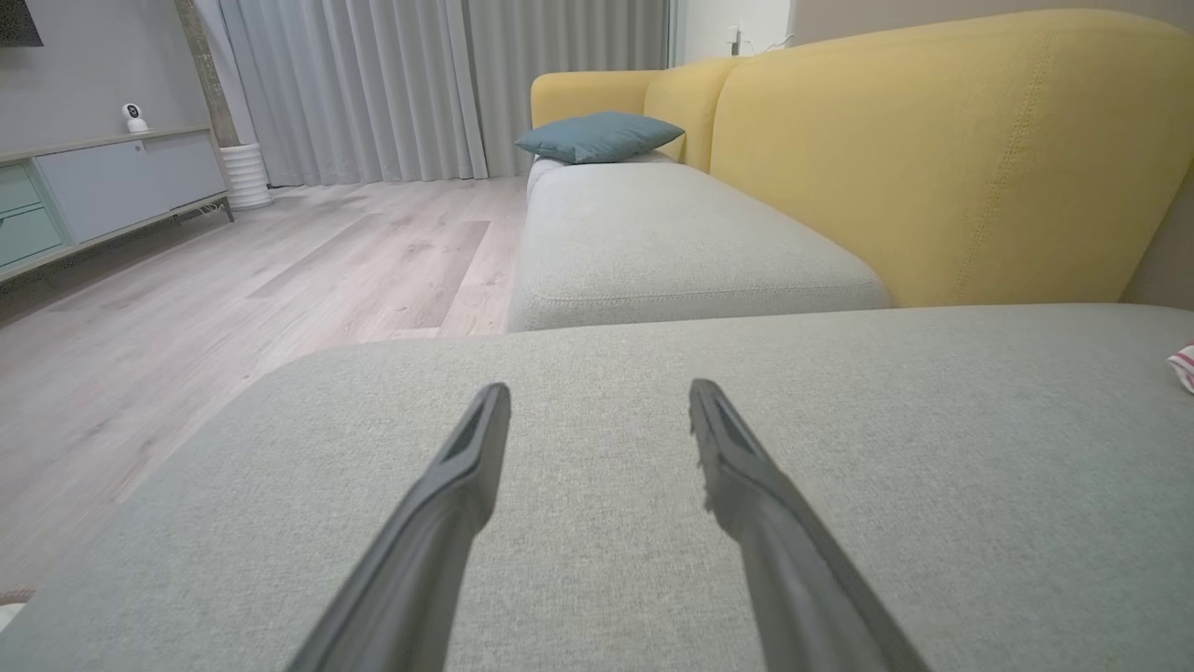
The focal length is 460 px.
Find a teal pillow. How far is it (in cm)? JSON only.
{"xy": [607, 136], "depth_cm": 159.2}
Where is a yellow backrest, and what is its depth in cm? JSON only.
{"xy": [972, 146], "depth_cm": 55.7}
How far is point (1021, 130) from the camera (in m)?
0.51
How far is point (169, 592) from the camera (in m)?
0.22
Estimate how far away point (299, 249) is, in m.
1.98
